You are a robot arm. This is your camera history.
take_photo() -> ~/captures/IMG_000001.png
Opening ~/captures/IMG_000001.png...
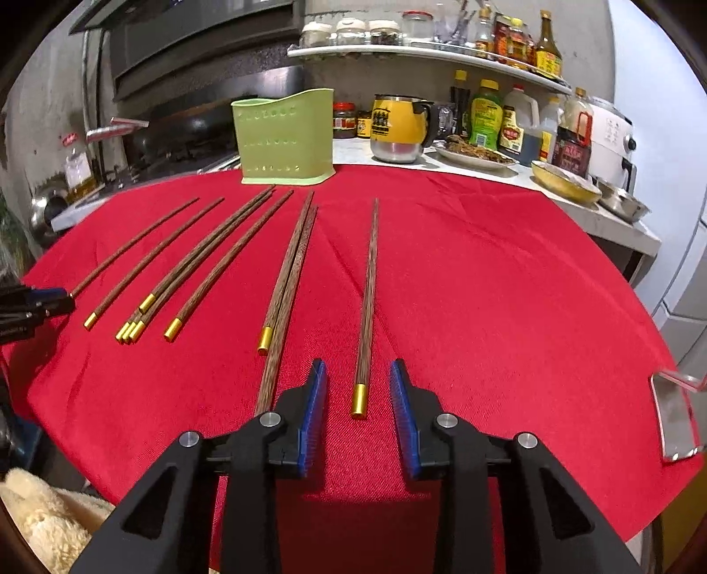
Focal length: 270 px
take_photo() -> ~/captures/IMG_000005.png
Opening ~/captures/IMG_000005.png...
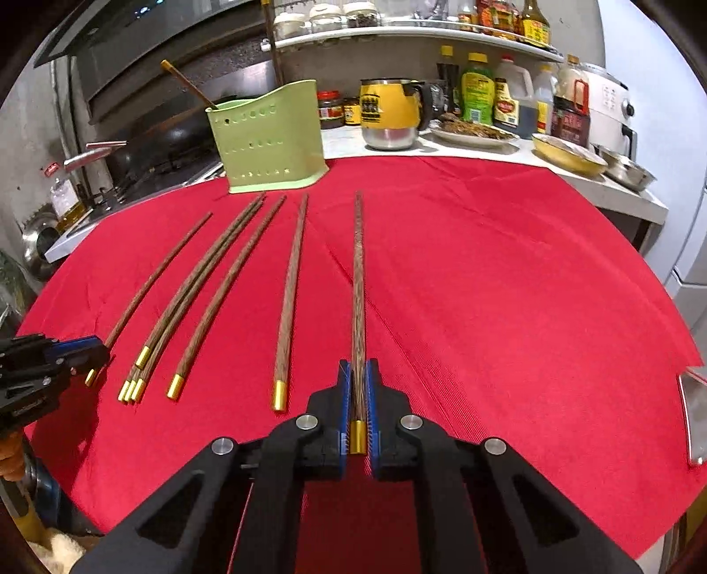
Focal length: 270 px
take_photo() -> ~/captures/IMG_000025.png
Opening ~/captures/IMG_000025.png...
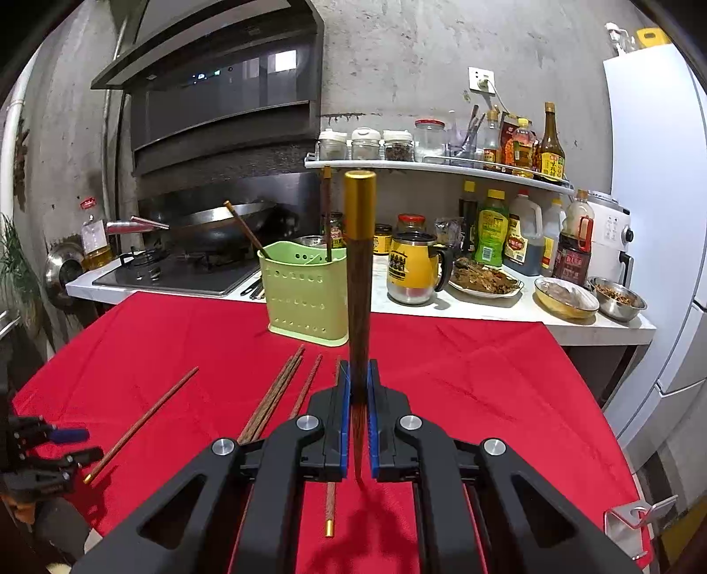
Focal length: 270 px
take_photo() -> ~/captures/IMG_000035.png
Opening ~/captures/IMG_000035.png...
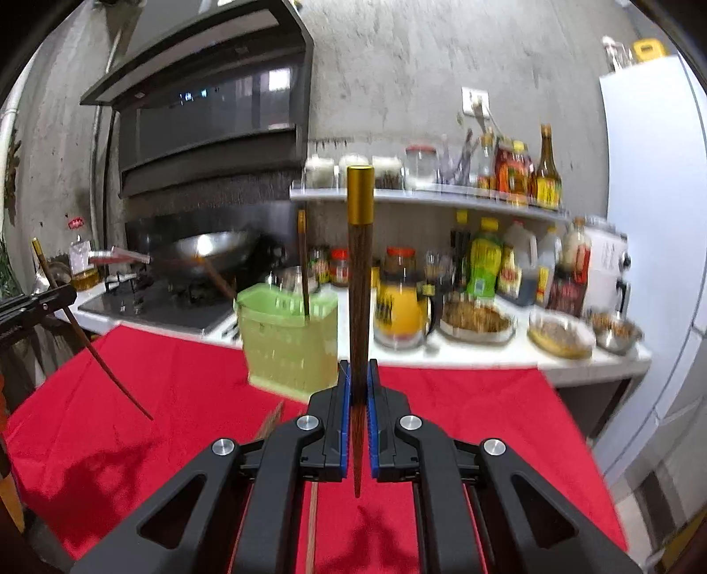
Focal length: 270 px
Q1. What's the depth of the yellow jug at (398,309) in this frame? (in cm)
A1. 46.5 centimeters.

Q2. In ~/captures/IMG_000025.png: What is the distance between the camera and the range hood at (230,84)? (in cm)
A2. 62.4 centimeters.

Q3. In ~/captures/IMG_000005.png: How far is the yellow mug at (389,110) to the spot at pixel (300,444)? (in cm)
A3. 45.1 centimeters.

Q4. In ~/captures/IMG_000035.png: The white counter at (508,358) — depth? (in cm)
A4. 46.9 centimeters.

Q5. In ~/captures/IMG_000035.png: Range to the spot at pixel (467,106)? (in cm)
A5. 61.3 centimeters.

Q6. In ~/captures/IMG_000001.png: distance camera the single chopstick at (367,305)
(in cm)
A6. 16.8 centimeters.

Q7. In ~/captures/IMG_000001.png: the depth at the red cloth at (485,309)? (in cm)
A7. 16.8 centimeters.

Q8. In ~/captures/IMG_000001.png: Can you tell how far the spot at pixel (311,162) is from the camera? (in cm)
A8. 32.8 centimeters.

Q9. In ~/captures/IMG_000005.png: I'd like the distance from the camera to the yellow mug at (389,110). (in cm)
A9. 35.2 centimeters.

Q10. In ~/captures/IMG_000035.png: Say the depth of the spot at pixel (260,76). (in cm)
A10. 58.6 centimeters.

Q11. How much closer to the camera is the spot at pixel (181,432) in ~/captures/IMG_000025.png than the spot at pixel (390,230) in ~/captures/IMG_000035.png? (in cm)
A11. 55.7 centimeters.

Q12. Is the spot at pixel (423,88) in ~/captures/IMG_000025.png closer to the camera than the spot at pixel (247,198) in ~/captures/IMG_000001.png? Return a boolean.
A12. False

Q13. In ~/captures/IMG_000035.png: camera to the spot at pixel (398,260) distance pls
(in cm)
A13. 75.0 centimeters.

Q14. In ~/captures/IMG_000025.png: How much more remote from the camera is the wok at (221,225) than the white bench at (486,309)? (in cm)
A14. 7.8 centimeters.

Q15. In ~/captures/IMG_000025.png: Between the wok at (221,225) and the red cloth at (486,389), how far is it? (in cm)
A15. 64.8 centimeters.

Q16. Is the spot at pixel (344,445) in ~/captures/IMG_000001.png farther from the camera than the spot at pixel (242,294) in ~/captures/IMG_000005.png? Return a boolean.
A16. False

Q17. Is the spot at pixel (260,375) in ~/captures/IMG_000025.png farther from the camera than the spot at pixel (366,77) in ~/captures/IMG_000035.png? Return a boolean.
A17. False

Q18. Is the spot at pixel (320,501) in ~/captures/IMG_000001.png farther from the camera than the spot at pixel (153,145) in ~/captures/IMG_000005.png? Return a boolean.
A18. False

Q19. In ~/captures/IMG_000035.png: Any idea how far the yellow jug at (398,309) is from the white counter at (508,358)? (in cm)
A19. 24.8 centimeters.

